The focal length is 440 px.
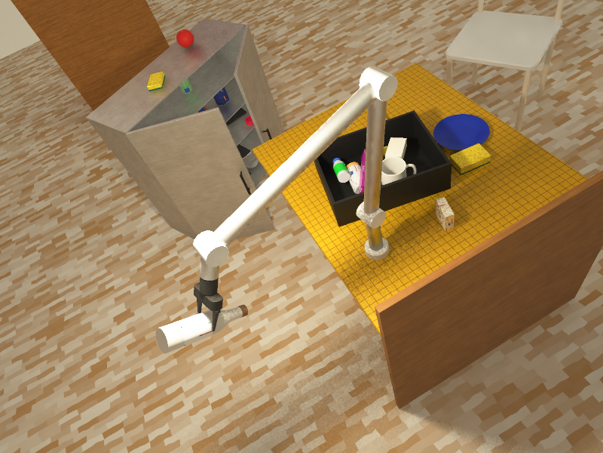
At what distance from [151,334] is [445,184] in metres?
1.549

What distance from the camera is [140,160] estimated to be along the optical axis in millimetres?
1945

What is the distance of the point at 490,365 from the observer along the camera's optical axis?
5.585ft

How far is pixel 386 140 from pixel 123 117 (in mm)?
1107

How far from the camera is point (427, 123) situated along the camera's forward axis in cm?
169.9

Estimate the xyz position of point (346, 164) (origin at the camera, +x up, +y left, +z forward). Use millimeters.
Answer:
(237, -171, 1665)

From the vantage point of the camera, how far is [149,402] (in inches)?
76.30

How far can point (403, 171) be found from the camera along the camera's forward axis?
1.432 metres

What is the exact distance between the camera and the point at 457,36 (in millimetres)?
2255

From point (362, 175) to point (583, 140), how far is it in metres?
1.495

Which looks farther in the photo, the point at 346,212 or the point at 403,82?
the point at 403,82

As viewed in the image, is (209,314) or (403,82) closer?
(209,314)

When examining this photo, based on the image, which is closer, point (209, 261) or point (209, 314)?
point (209, 261)

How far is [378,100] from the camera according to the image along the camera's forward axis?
0.976 m

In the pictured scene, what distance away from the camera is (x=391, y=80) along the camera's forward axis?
0.945m

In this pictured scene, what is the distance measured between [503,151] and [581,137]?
1.064m

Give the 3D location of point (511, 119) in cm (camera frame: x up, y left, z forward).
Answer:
(59.7, -117.5, 244.9)

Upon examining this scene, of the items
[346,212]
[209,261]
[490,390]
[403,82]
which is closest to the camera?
[209,261]

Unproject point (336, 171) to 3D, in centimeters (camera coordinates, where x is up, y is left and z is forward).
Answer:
(19.6, -12.4, 154.9)

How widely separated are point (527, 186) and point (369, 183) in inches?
24.23

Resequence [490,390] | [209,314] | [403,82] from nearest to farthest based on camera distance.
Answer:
[209,314]
[490,390]
[403,82]

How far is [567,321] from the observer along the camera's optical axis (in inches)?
68.29

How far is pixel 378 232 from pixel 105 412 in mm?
1527
